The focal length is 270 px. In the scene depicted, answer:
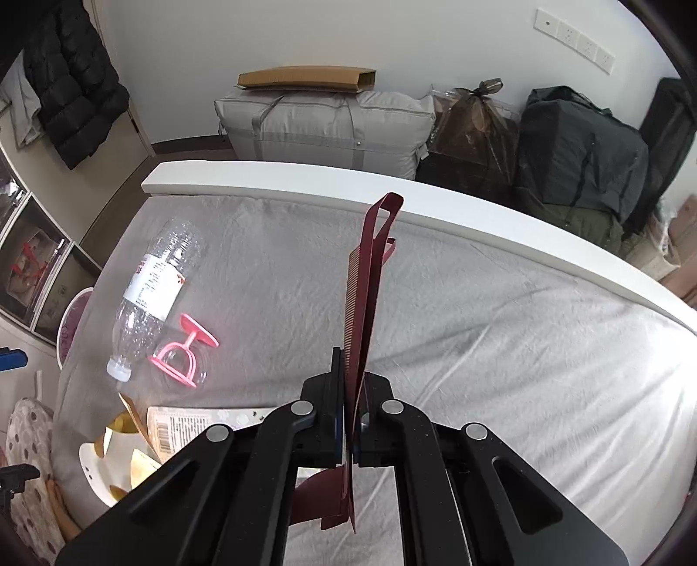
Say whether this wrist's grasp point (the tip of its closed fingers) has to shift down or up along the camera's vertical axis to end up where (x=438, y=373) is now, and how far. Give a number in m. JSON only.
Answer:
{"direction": "down", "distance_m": 0.043}

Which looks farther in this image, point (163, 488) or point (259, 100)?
point (259, 100)

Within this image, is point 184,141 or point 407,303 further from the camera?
point 184,141

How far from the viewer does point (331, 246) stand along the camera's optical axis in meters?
0.31

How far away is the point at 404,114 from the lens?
1.930 ft

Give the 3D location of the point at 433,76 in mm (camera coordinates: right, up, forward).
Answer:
(312, 741, 662)

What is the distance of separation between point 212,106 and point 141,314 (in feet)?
4.08

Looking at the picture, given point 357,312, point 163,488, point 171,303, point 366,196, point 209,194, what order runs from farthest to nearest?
point 209,194, point 366,196, point 171,303, point 357,312, point 163,488

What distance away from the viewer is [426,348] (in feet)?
0.84

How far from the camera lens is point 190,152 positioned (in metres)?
1.22

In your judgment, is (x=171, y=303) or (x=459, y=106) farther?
(x=459, y=106)

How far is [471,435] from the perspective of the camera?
6.3cm

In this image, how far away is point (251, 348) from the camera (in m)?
0.26

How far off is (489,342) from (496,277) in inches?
3.37

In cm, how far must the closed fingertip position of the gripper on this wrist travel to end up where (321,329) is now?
14.1

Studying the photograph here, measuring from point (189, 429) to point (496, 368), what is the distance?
32.6 centimetres

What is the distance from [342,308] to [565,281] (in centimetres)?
31.6

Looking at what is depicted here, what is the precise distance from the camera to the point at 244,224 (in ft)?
1.09

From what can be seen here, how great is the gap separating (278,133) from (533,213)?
2.819 feet

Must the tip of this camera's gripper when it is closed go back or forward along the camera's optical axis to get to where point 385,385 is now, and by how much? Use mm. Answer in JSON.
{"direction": "back", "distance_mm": 36}

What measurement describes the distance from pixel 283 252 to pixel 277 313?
0.08 metres

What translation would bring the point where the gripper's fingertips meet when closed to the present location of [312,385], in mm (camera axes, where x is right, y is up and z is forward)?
(-12, 2, -36)

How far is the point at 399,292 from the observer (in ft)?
0.93

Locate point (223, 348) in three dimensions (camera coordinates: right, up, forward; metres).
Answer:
(-0.128, -0.061, 0.262)

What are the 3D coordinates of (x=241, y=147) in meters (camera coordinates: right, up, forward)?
(-0.351, 0.496, 0.782)

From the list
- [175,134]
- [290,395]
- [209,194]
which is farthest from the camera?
[175,134]

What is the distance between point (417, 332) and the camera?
0.866 ft
